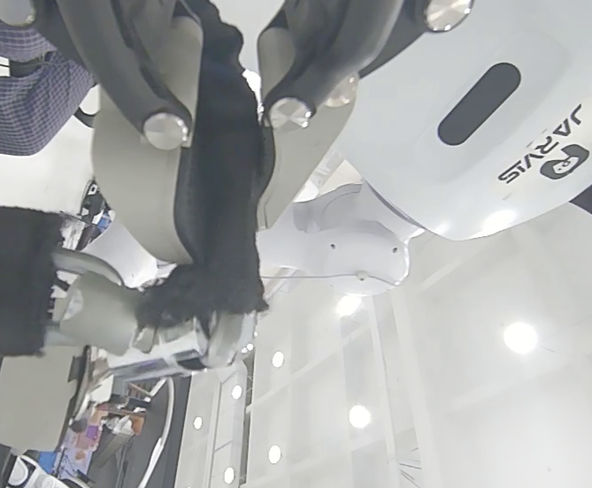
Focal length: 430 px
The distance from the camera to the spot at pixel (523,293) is 4.11m.
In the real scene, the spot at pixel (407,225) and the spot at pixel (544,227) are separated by 4.16m, point to point.
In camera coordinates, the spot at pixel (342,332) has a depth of 5.76m.
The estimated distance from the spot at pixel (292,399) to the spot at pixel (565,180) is 6.25m.
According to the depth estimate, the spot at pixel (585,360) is 3.61m from the camera.
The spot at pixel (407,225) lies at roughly 0.51m from the camera.
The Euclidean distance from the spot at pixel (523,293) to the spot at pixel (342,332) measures 2.25m.
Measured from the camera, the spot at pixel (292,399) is 6.20m away.
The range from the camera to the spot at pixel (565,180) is 0.37m.
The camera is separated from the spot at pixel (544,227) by 4.13m.
